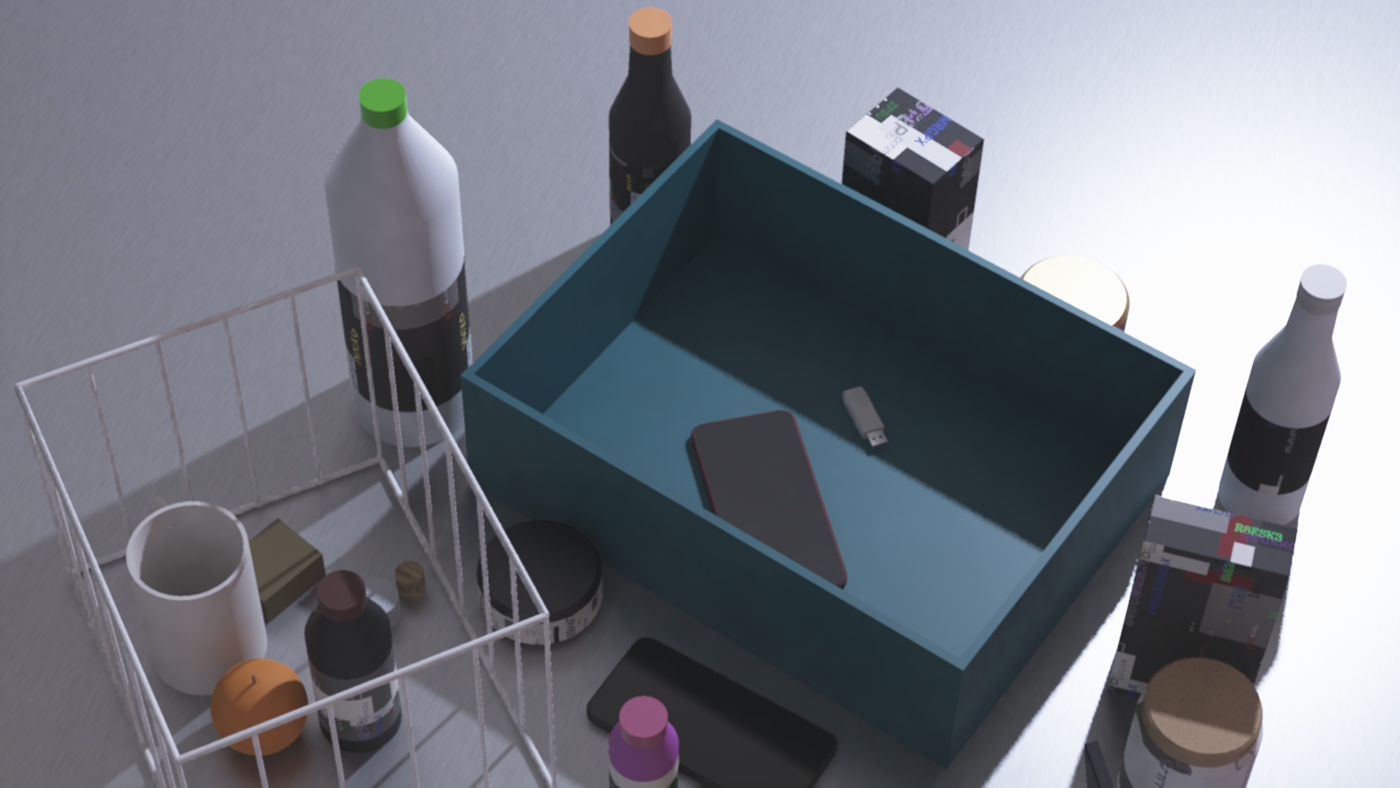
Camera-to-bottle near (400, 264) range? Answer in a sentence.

The bottle near (400, 264) lies at roughly 1.79 m from the camera.

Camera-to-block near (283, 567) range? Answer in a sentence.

The block near (283, 567) lies at roughly 1.84 m from the camera.

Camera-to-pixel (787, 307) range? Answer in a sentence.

Pixel (787, 307) lies at roughly 2.03 m from the camera.

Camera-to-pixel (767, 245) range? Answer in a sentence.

Pixel (767, 245) lies at roughly 2.04 m from the camera.

